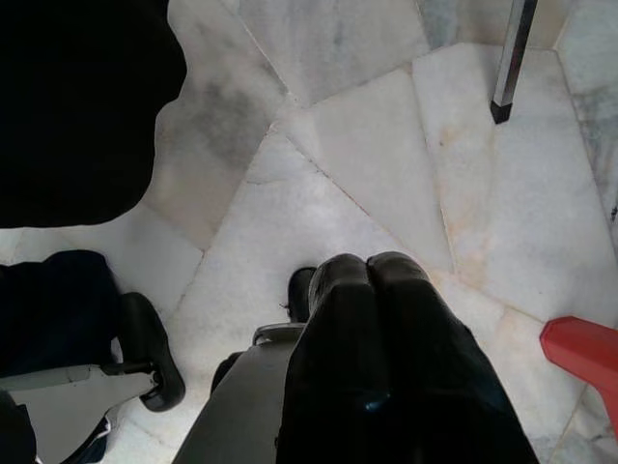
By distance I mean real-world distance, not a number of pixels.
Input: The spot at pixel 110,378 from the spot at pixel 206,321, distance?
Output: 7 inches
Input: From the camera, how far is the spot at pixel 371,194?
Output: 25 inches
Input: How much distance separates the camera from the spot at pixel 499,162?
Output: 25 inches
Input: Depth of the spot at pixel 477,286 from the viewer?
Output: 25 inches
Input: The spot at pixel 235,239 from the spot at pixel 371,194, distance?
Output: 9 inches
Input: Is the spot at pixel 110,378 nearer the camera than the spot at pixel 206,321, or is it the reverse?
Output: the spot at pixel 110,378
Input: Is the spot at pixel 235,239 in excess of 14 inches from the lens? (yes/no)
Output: yes
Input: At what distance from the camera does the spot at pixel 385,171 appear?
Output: 25 inches
